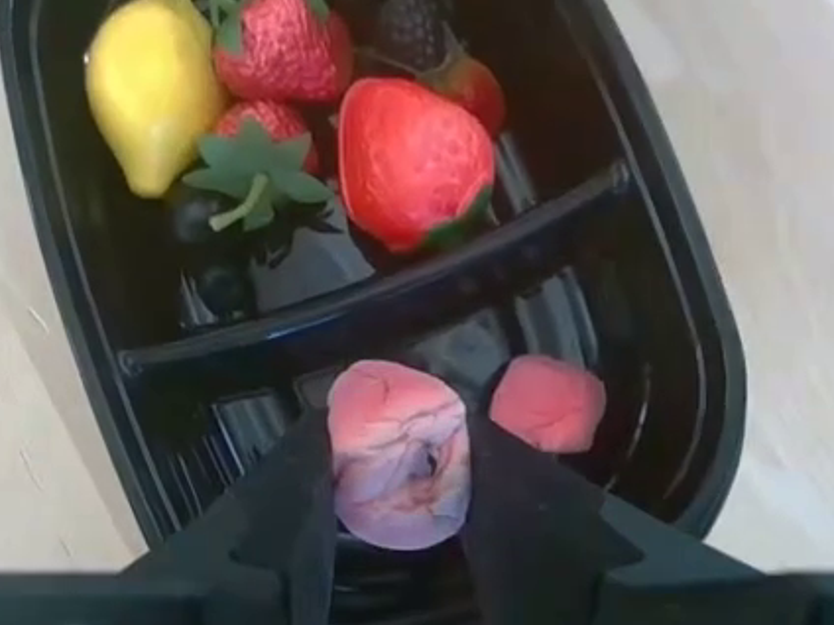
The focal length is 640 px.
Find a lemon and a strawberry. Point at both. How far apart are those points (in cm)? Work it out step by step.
Lemon: pixel (158, 95), depth ≈ 18.5 cm
Strawberry: pixel (416, 142), depth ≈ 17.3 cm
Offset across the image ≈ 7.6 cm
Depth offset = 18.5 - 17.3 = 1.2 cm
Straight-line distance = sqrt(offset across the image^2 + depth offset^2) = sqrt(7.6^2 + 1.2^2) = 7.7 cm
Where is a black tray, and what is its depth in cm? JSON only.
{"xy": [581, 284], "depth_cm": 18.8}
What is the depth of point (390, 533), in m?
0.10
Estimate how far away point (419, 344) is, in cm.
20.0
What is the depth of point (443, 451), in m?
0.10
